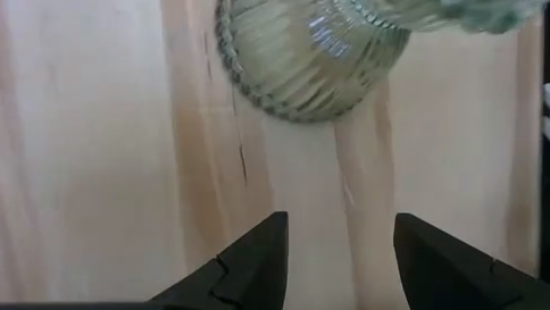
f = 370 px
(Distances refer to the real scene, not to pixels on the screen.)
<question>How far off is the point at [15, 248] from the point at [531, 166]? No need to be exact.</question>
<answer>26 cm</answer>
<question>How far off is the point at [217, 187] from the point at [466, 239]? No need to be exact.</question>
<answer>15 cm</answer>
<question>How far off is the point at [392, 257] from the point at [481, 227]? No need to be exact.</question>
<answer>7 cm</answer>
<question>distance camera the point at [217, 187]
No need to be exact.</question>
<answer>15 cm</answer>
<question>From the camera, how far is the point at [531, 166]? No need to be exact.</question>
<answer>22 cm</answer>
